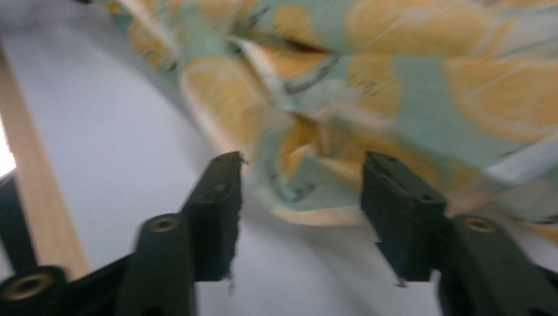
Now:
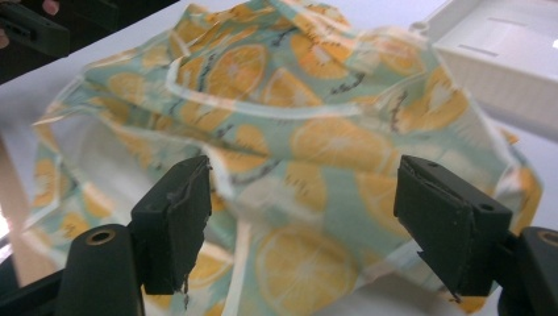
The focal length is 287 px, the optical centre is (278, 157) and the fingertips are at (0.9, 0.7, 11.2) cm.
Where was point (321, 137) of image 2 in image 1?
[390, 10]
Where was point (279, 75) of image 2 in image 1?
out of view
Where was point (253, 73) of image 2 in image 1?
out of view
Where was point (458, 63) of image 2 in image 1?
out of view
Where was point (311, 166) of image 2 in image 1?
[380, 59]
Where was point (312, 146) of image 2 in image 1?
[377, 24]
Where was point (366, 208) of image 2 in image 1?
[458, 107]
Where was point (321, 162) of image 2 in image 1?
[393, 49]
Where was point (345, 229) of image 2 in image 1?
[427, 137]
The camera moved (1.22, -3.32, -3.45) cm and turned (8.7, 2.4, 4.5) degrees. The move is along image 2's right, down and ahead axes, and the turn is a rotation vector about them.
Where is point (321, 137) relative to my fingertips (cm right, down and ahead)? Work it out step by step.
In image 1: (390, 10)
Lens distortion: small
Corrected for the turn = (390, 10) rotated by (-8.7, -2.4, -4.5) degrees = (361, 56)
Shift in y = 56 - 137 = -81 px
Pixels from centre = 56 - 157 = -101 px
Depth = (focal length * move down - pixels from centre * move ahead) / shift = (287 * (-3.32) - (-101) * (-3.45)) / (-81) = (-952.84 - 348.45) / (-81) = -1301.29 / (-81) = 16.1 cm
Right of the camera = (x - centre x) * depth / focal length = (321 - 278) * 16.1 / 287 = 2.4 cm
Down from the camera = (y - centre y) * depth / focal length = (137 - 157) * 16.1 / 287 = -1.1 cm
From the fingertips = (right, down, depth) - fingertips = (2.4, -1.1, 16.1) - (0.9, 0.7, 11.2) = (1.5, -1.8, 4.9) cm
Between the fingers? no
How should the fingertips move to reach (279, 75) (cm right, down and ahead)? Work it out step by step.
In image 1: out of view, so can't triangulate
Depth by eye ~ 18.2 cm
Right of the camera = (x - centre x) * depth / focal length = (279 - 278) * 18.2 / 287 = 0.1 cm
Down from the camera = (y - centre y) * depth / focal length = (75 - 157) * 18.2 / 287 = -5.2 cm
From the fingertips = (right, down, depth) - fingertips = (0.1, -5.2, 18.2) - (0.9, 0.7, 11.2) = (-0.8, -5.9, 7.0) cm
Between the fingers? no
